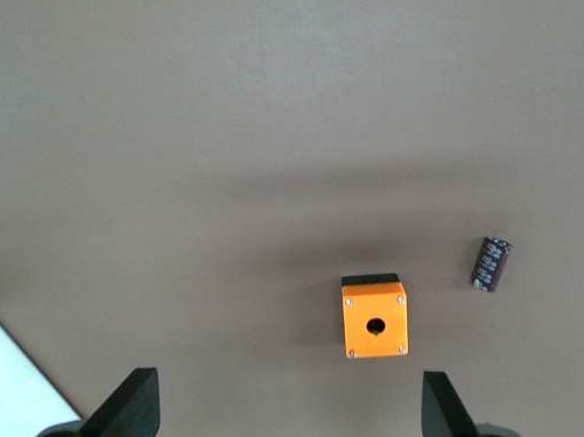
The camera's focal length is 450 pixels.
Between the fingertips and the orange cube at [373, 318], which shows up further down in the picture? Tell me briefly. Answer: In the picture, the fingertips appear further down.
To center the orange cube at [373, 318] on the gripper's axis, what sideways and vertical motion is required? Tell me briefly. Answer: Shift 7 cm to the right and 9 cm down.
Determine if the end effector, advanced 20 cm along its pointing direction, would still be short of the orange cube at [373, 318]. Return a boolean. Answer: True
